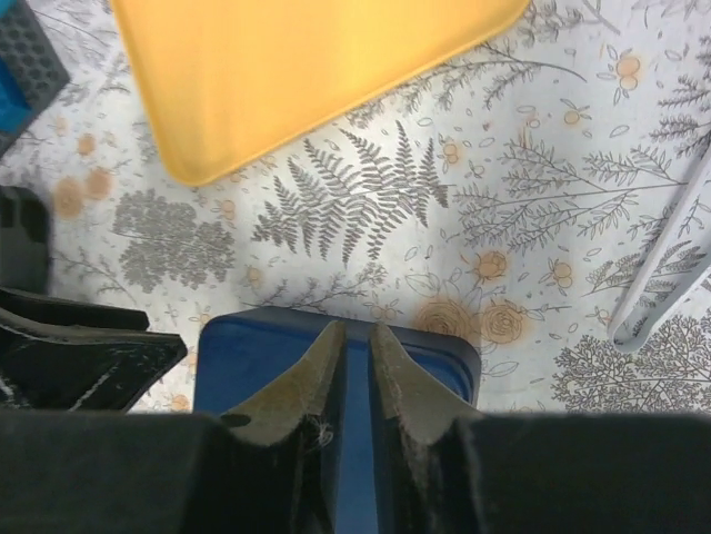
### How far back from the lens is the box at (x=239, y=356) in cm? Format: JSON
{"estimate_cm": 31.7}

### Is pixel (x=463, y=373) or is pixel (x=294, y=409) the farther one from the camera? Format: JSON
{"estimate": "pixel (x=463, y=373)"}

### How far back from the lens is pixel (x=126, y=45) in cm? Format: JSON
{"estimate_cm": 40.3}

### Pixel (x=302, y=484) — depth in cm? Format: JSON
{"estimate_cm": 6.1}

